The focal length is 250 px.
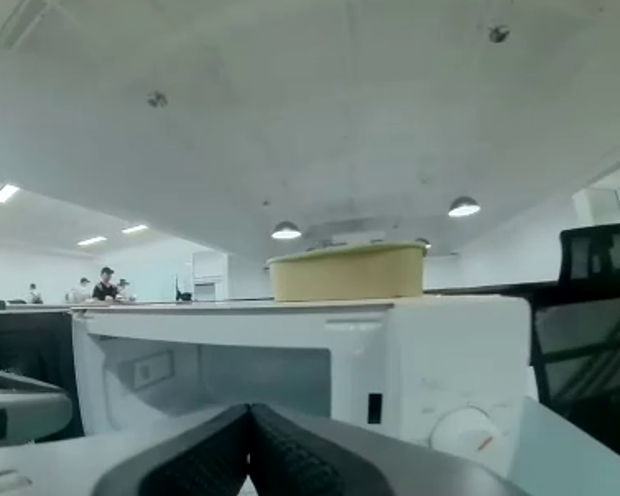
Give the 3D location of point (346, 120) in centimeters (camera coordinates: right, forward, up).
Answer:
(54.5, 342.4, 176.8)

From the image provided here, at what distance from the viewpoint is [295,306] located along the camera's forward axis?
0.18m

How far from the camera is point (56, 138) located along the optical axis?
1630 mm

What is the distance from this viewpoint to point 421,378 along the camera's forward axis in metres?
0.13

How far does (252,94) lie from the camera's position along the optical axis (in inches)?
112.01

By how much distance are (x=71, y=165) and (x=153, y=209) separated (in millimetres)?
1341

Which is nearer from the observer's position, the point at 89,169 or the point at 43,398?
the point at 43,398

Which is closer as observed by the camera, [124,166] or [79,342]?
[79,342]

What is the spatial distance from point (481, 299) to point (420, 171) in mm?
4756

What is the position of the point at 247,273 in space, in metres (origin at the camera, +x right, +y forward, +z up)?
(-1.627, 6.371, -0.654)

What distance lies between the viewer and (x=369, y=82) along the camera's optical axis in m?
2.90

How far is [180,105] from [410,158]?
3.45 m

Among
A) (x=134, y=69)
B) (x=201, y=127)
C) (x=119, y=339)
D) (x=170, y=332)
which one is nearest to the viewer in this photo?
(x=170, y=332)

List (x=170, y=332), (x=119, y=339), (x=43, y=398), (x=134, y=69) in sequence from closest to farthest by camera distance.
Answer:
(x=43, y=398) < (x=170, y=332) < (x=119, y=339) < (x=134, y=69)

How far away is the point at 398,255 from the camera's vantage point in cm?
21.9

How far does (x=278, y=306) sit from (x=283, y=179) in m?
4.49

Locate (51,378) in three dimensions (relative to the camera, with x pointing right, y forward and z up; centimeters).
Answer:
(-28.1, 15.9, -14.0)

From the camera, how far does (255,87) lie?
9.094 ft

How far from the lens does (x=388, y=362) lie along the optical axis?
0.16m

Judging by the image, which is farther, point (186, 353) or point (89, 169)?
point (89, 169)

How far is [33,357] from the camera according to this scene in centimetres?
14.6

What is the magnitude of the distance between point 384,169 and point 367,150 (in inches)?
22.95

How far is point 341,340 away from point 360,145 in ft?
13.46
